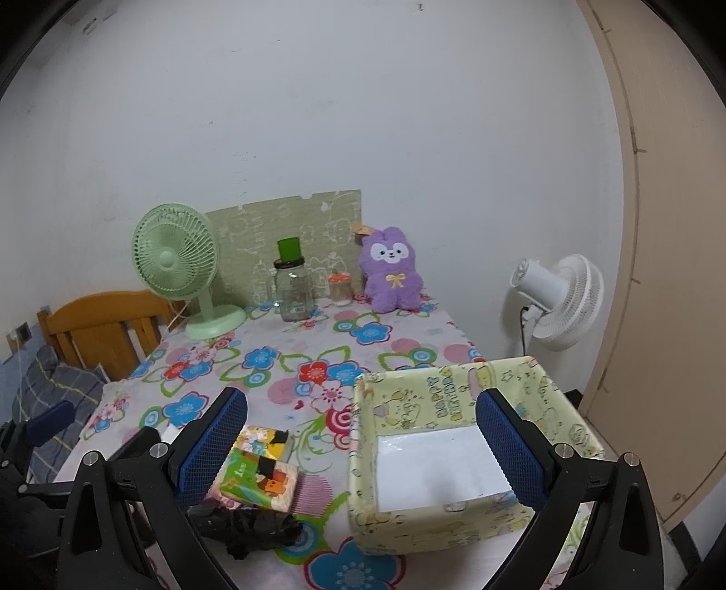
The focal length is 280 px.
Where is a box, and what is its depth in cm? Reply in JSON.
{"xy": [417, 415], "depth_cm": 28.0}
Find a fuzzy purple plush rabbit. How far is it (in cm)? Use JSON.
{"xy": [394, 285], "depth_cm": 62.4}
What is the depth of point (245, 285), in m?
0.740
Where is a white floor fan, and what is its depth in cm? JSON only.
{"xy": [566, 293], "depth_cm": 60.5}
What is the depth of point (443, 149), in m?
0.642
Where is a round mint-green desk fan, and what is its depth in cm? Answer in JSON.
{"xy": [175, 244], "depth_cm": 46.2}
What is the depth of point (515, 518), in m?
0.140
